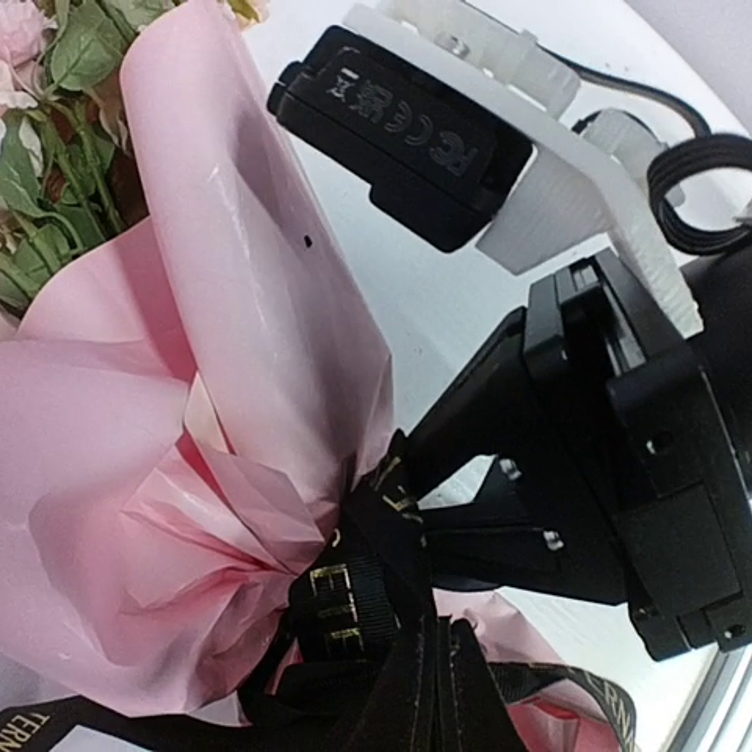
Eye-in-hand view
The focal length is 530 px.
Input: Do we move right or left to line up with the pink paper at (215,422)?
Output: left
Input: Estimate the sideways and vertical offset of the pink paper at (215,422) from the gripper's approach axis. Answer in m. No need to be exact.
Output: left: 0.06 m, up: 0.02 m
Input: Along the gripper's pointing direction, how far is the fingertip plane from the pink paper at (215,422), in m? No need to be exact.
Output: 0.04 m
